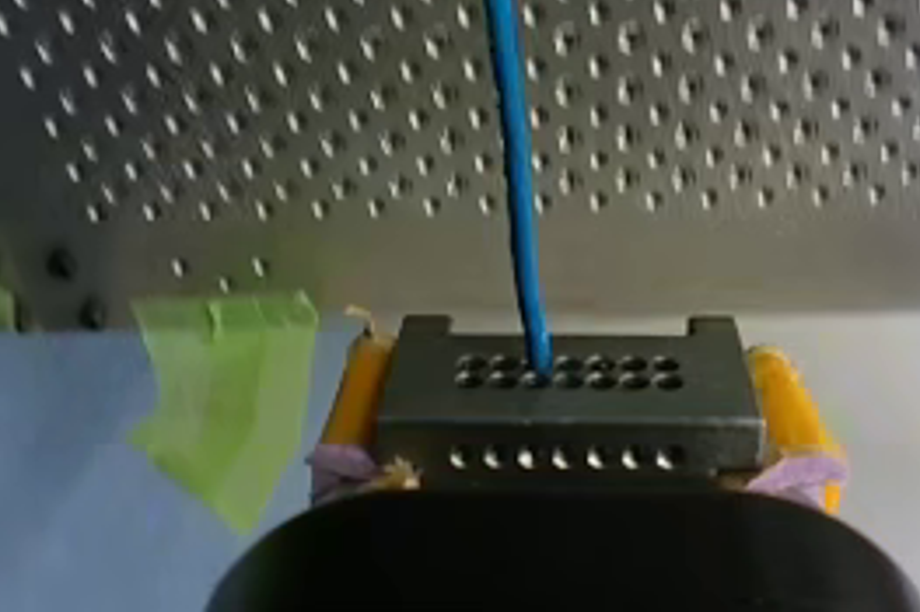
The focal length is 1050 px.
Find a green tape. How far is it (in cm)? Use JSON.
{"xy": [229, 344], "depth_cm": 43.2}
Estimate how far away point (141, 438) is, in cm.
41.4
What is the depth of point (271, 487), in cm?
41.9
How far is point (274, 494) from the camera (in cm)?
41.9
